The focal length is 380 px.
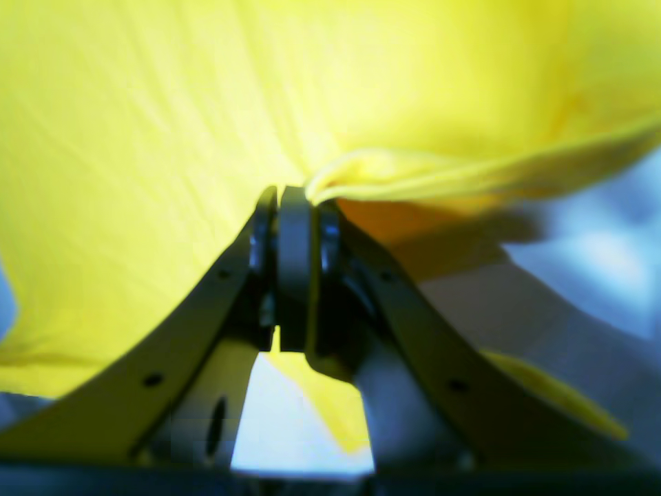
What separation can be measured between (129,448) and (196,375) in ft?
0.049

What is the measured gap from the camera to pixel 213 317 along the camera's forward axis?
70mm

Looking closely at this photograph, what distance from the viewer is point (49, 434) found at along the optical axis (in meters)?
0.046

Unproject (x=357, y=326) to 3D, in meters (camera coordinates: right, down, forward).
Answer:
(0.006, 0.018, 0.086)

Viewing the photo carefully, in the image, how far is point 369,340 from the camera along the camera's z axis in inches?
3.19

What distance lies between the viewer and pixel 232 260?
86 mm

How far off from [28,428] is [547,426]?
7.0cm

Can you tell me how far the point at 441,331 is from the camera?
71 millimetres

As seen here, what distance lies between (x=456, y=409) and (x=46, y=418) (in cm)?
5.7

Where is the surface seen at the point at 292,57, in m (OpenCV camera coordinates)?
(-0.019, -0.096, 0.189)

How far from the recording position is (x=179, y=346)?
0.208 feet

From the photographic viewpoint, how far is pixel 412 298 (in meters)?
0.078

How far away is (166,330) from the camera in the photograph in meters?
0.067

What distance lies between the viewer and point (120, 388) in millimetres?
54

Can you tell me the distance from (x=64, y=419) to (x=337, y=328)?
61mm

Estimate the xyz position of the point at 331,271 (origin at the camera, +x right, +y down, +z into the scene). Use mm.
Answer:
(0, 6, 91)
